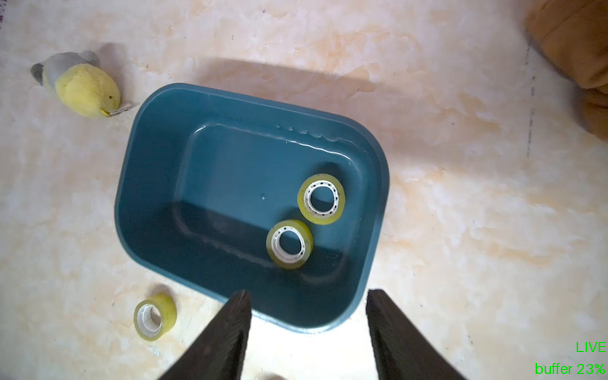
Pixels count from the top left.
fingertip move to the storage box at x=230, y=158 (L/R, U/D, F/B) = 92 millimeters left, 2 millimeters up, 184 millimeters forward
